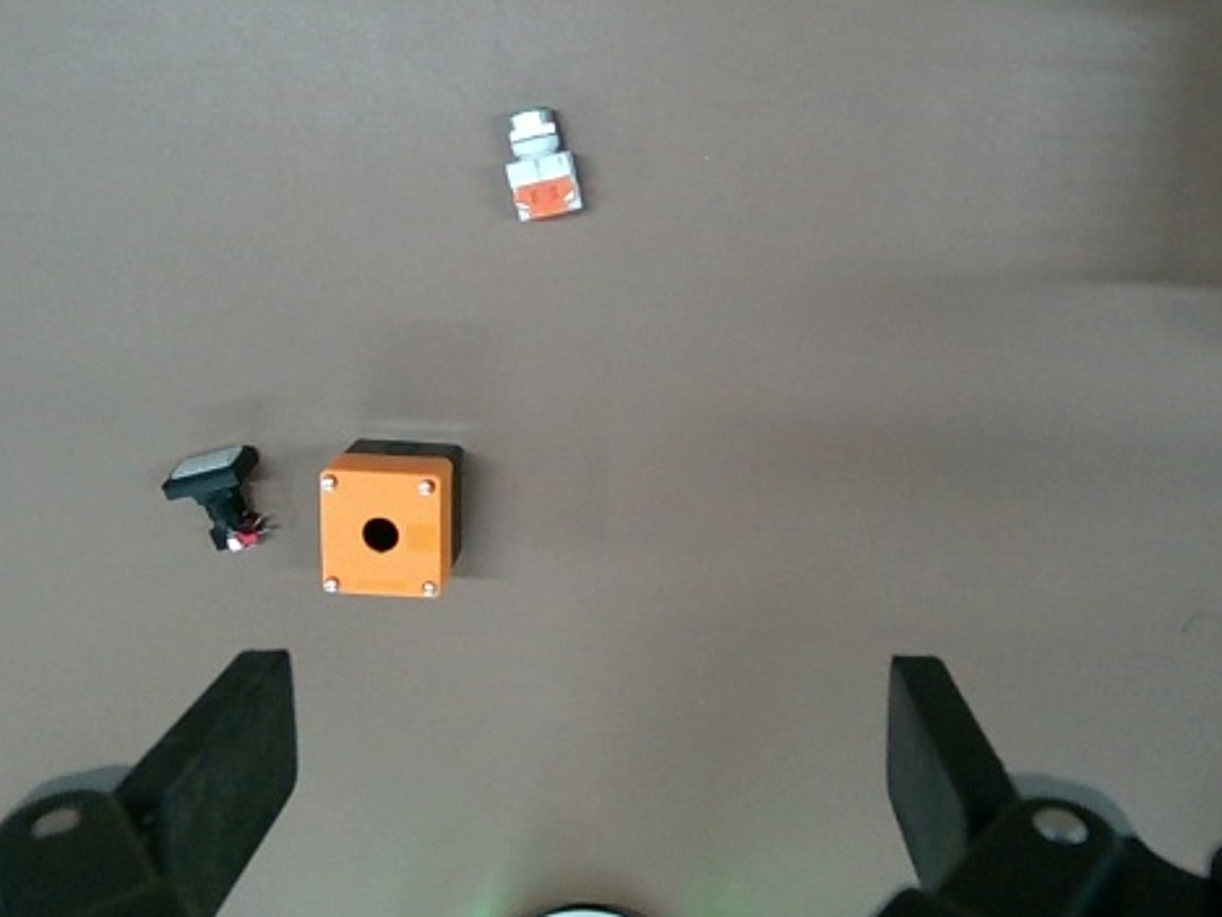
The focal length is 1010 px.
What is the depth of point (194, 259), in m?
0.626
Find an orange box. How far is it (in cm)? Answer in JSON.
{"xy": [389, 491], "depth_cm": 58.9}
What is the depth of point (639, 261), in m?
0.621
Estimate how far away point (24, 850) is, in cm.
10.0
